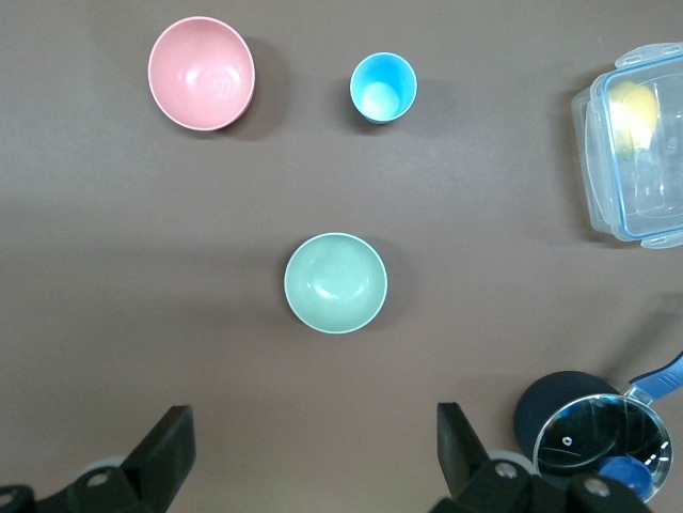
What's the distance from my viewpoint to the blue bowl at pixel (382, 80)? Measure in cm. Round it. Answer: Roughly 54cm.
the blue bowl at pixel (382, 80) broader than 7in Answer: No.
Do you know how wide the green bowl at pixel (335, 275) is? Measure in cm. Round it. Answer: Roughly 14cm.
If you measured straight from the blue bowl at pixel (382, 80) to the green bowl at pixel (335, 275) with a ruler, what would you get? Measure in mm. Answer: Roughly 268mm.
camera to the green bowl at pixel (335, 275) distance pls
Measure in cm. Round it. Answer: Roughly 58cm.
